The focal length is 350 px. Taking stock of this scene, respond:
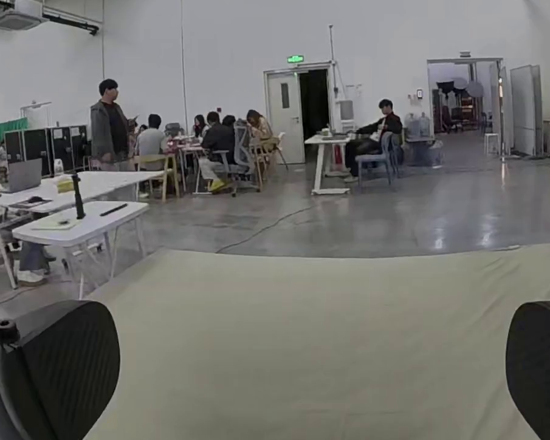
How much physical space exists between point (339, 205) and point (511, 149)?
466.8cm

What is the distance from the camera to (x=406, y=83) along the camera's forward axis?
634.2cm

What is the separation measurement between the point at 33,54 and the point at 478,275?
12211 mm

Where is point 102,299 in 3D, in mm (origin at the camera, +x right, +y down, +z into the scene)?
(-695, 349, 1302)

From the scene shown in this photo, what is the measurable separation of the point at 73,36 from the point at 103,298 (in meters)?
9.79

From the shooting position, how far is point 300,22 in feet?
21.09

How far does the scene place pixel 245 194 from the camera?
517.2 centimetres

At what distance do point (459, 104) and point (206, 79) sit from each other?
5.95 metres

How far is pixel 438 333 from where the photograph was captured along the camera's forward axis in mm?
939

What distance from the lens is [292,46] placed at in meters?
6.64

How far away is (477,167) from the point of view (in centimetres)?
540.2

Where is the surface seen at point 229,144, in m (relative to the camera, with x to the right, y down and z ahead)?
(-0.678, -1.088, 4.956)

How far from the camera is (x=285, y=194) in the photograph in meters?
5.04

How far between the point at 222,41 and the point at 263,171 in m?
3.31

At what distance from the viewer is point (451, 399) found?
688 mm

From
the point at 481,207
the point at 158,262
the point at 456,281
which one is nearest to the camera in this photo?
the point at 456,281

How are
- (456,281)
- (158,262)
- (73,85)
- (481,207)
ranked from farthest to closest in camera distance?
(73,85) → (481,207) → (158,262) → (456,281)

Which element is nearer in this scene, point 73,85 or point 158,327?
point 158,327

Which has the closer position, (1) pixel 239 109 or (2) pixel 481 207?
(2) pixel 481 207

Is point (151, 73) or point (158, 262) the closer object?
point (158, 262)

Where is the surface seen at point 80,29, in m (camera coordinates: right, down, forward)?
(-5.655, -4.912, 7.702)

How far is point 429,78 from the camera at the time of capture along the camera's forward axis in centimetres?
623.3

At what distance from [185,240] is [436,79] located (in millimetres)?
6521
